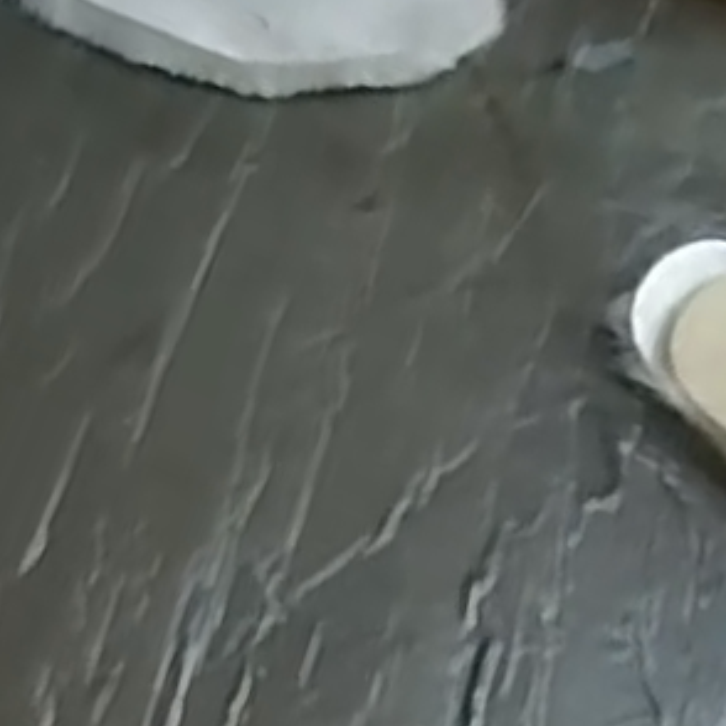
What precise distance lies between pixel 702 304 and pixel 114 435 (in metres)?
0.19

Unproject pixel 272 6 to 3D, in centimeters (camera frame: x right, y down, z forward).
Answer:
(-3.3, -13.0, 54.7)

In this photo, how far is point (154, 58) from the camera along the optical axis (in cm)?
54.5

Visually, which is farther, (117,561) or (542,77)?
(542,77)

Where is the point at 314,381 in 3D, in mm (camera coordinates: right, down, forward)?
(-15, 6, 486)

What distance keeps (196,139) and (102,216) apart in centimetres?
4.8

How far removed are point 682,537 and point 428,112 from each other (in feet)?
0.59

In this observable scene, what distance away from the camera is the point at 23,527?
0.45 metres

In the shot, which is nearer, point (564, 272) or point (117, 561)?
point (117, 561)

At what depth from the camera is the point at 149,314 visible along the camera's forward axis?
0.50m

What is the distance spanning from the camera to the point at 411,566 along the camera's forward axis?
451mm

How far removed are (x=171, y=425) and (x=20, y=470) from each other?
0.05 metres

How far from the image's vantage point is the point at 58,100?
54.6 centimetres

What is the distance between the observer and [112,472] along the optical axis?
46.3 cm

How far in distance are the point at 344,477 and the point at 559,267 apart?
10.7cm

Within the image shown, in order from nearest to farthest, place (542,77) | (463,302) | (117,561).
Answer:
(117,561) → (463,302) → (542,77)

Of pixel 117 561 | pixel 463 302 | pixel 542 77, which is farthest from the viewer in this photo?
pixel 542 77

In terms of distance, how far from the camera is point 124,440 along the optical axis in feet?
1.54

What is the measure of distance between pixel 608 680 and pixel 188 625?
118 mm

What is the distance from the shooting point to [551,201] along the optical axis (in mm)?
526

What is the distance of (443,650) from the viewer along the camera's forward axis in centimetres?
43.7

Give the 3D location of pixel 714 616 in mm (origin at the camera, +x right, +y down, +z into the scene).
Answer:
(99, 72, 449)
